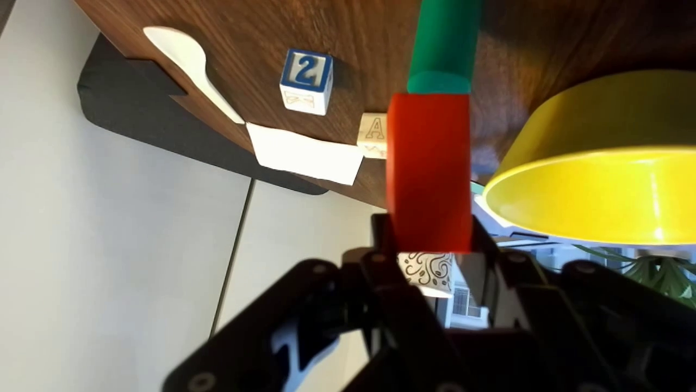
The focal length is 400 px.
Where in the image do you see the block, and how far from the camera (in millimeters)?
(429,169), 151 millimeters

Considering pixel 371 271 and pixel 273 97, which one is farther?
pixel 273 97

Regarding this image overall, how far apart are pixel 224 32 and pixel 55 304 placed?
1.486 metres

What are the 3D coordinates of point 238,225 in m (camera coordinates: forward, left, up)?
(1.697, 0.477, -0.119)

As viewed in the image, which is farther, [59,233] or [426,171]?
[59,233]

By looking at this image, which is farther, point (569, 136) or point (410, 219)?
point (569, 136)

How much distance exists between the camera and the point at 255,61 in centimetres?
29.3

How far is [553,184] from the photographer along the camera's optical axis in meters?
0.325

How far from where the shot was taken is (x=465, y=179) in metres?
0.150

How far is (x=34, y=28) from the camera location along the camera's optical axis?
4.368 ft

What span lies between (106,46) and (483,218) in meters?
1.281

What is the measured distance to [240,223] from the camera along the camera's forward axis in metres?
1.699

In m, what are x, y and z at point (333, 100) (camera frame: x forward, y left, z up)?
(0.327, 0.014, 0.079)

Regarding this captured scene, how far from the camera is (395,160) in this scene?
0.498 ft

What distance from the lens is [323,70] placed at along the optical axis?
0.868 feet

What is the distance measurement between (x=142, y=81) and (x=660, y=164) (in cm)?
130.6

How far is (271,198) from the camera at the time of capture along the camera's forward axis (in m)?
1.758

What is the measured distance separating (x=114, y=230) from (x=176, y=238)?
0.708ft
